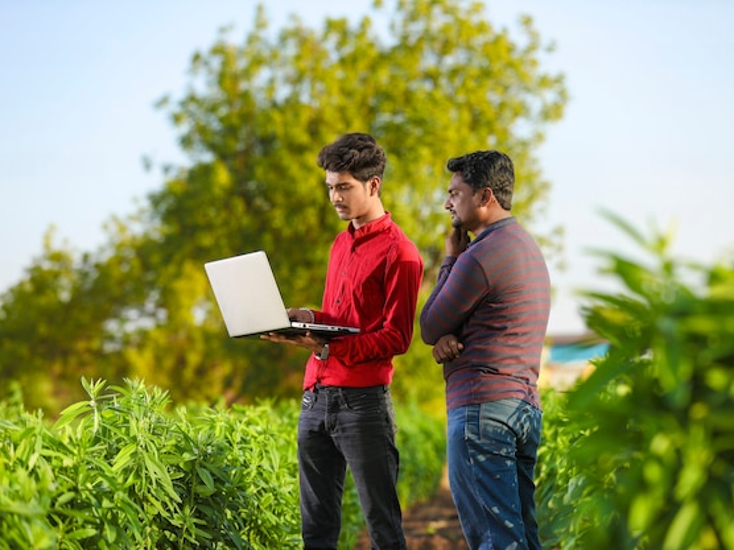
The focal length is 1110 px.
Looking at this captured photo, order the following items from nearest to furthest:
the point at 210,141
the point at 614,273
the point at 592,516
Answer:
the point at 614,273
the point at 592,516
the point at 210,141

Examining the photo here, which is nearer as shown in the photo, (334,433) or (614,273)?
(614,273)

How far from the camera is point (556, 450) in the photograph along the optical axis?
668 cm

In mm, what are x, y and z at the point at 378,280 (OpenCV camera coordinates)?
(53, 25, 5261)

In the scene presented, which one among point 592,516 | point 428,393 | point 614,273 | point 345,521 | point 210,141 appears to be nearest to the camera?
point 614,273

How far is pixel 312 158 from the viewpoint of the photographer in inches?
1071

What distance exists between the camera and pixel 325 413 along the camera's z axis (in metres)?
5.21

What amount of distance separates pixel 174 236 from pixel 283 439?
2506 cm

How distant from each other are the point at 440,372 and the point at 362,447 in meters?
20.9

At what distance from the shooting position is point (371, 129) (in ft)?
94.4

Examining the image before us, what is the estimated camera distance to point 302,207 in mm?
28423

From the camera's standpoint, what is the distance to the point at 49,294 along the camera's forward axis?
32.7 m

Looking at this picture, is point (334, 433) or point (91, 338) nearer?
point (334, 433)

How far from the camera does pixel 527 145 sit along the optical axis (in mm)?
30397

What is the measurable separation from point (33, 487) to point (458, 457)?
1.85 meters

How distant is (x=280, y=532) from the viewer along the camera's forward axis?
575cm

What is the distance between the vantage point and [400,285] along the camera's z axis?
5.16 meters

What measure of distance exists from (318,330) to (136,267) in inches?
1176

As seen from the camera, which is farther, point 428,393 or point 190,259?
point 190,259

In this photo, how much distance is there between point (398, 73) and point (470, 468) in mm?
25294

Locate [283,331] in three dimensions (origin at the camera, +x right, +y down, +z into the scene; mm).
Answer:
(-380, 257, 5035)

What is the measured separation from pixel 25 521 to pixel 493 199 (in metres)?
2.42

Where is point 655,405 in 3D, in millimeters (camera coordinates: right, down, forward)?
(714, 324, 2745)
